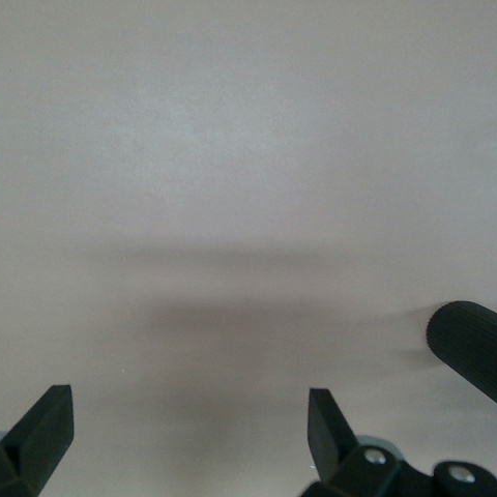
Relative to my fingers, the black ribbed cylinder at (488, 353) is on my right.
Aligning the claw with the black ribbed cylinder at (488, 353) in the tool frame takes 324 millimeters to the right and 94 millimeters down.
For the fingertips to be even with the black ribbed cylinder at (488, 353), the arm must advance 285 millimeters.
